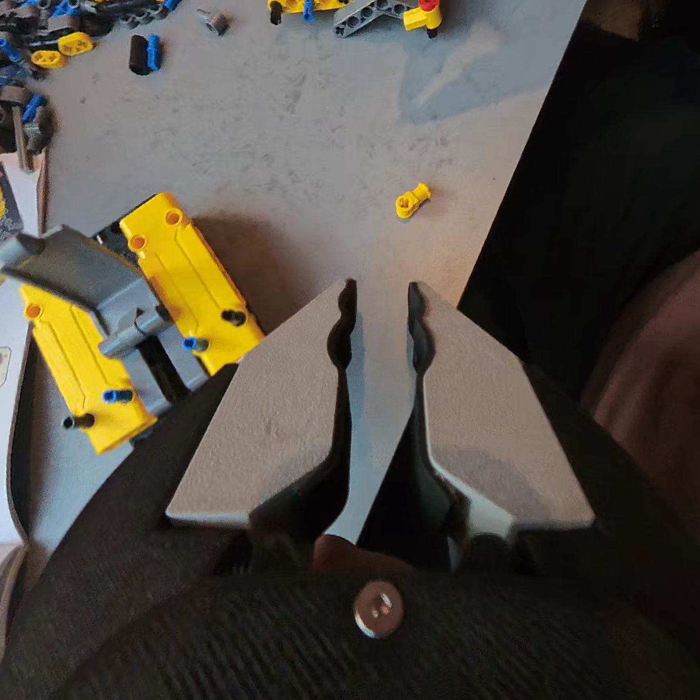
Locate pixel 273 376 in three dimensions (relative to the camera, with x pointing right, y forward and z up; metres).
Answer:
(-0.016, 0.093, -0.005)

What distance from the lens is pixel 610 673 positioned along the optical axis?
0.045m

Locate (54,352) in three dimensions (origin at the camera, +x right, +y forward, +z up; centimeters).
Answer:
(-10.8, 16.2, 0.1)

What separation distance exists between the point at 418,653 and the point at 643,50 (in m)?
0.367

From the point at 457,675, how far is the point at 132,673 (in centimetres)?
3.5

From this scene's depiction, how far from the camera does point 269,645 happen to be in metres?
0.050

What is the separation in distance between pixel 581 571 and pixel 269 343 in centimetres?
7.7

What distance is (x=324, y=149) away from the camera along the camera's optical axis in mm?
186

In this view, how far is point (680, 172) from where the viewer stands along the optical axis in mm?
228

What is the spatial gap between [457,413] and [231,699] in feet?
0.177

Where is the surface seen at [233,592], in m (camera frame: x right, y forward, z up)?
(-0.014, 0.055, -0.030)

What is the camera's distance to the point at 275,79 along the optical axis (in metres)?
0.193

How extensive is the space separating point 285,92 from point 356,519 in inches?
7.69

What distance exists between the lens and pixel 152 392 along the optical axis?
0.154 metres

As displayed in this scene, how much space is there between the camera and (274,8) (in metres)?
0.183

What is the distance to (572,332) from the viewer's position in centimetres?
25.1

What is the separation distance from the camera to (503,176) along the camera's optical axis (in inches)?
6.70
